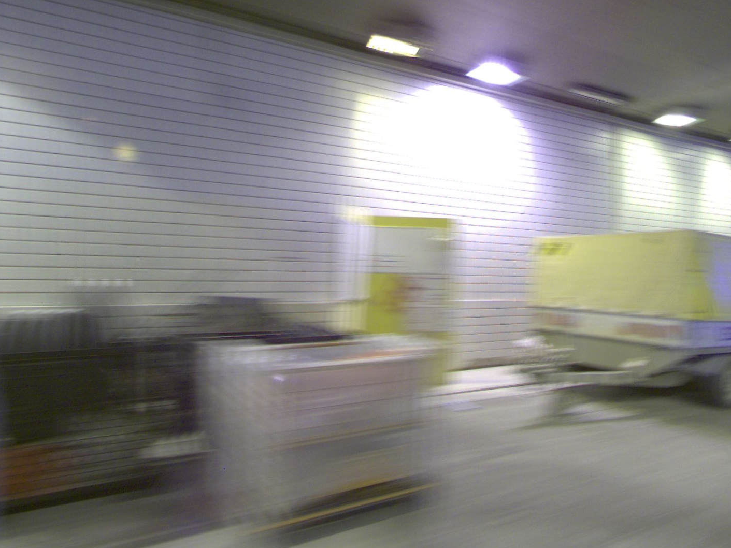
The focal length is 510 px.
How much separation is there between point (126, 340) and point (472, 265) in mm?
5750

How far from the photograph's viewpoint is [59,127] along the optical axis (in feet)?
17.0

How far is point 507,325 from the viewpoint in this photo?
27.4 ft

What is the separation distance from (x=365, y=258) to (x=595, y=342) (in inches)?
116

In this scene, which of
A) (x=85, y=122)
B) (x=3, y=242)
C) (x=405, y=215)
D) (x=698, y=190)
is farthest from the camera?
(x=698, y=190)

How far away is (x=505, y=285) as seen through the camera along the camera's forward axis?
8.40 metres

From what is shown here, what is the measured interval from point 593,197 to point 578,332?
413 centimetres

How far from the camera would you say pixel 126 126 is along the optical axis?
554 cm

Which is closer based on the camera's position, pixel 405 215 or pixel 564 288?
pixel 564 288

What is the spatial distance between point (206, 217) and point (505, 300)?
484 centimetres

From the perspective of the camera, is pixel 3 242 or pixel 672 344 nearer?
pixel 3 242

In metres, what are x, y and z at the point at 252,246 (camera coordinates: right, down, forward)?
(-1.40, -0.32, 6.27)

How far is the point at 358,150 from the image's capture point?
6.97 meters

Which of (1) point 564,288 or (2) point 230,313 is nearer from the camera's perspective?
(2) point 230,313

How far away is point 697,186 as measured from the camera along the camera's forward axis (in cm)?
1104

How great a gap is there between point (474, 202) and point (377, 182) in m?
1.80

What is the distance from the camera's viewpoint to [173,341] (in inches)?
179

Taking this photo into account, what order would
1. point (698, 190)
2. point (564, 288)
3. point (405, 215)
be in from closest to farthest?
point (564, 288)
point (405, 215)
point (698, 190)

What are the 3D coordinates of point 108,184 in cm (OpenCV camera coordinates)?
(-277, -93, 543)

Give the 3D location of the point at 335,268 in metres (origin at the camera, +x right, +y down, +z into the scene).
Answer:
(-0.41, -0.08, 6.92)

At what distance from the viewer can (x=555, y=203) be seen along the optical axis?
8.96 metres

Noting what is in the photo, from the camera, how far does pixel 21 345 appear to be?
10.0 feet

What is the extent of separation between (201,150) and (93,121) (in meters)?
1.14
